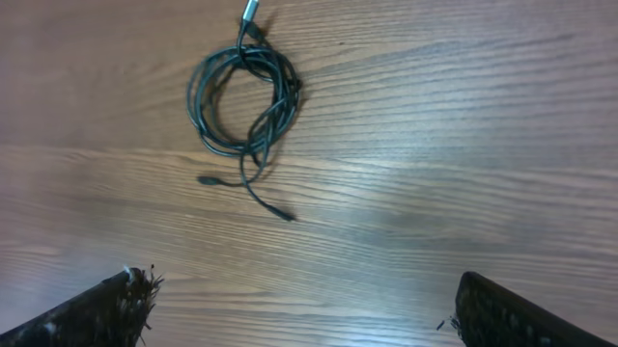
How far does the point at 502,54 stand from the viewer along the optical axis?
289 millimetres

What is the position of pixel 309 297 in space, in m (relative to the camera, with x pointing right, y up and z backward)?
(0.004, -0.145, -0.360)

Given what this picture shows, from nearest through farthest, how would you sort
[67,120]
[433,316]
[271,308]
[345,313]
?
[433,316], [345,313], [271,308], [67,120]

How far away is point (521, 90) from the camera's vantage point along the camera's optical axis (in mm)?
285

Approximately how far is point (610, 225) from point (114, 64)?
0.602 metres

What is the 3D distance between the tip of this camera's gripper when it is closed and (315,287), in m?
0.280

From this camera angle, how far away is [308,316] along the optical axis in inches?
14.23

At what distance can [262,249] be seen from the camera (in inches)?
14.89

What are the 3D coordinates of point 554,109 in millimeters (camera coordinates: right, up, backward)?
(222, 56, -277)

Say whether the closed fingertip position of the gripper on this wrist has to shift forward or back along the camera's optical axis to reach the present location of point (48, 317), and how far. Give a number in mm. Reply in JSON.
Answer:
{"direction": "back", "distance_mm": 31}

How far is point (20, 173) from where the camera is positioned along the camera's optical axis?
523 mm

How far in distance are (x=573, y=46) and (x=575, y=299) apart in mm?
223

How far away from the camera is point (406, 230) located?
0.322 metres

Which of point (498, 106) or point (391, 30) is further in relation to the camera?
point (391, 30)

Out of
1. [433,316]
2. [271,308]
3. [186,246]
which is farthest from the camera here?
[186,246]

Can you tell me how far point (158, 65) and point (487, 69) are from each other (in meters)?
0.395

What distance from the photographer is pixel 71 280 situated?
0.492 meters

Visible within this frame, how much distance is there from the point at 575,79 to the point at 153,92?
47.1 centimetres

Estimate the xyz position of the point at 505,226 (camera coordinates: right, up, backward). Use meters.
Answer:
(0.188, -0.052, -0.293)

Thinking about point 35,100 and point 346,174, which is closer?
point 346,174

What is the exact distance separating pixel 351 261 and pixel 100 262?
382 mm

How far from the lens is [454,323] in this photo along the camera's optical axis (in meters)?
0.310

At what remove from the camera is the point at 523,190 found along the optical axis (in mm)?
287

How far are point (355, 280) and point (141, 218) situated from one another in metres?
0.307

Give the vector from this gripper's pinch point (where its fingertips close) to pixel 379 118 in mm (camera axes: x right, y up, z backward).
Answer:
(76, 91, -233)

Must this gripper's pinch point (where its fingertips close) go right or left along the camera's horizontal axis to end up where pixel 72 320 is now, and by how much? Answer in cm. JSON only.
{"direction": "left", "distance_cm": 4.8}
